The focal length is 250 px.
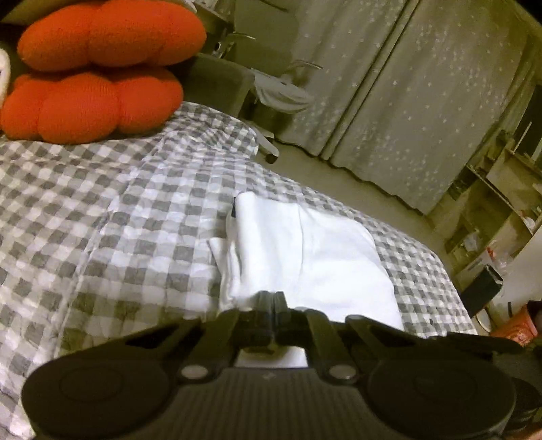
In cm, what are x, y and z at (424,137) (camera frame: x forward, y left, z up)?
(157.3, -121.7, 79.2)

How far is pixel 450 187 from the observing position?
1837 mm

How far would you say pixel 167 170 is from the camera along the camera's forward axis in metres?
0.28

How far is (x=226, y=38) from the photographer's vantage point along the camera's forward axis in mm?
1016

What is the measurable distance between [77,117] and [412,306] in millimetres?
516

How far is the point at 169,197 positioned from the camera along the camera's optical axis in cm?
24.9

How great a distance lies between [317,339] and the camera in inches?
3.01

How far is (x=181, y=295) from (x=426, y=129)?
206.4cm

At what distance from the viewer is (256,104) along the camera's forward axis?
4.519ft

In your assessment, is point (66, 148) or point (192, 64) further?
point (192, 64)

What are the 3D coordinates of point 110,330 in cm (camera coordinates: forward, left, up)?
(13.5, 10.3, -5.9)

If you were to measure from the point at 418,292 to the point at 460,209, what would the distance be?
208.3cm

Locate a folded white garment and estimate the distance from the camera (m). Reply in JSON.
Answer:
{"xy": [315, 250], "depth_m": 0.213}

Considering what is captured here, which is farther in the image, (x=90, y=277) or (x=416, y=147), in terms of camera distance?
(x=416, y=147)

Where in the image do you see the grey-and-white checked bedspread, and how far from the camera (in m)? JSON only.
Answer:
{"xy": [101, 210], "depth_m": 0.213}

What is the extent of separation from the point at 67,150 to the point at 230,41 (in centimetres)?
122.4

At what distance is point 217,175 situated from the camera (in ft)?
1.02

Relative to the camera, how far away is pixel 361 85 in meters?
1.43

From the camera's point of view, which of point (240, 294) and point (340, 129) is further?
point (340, 129)
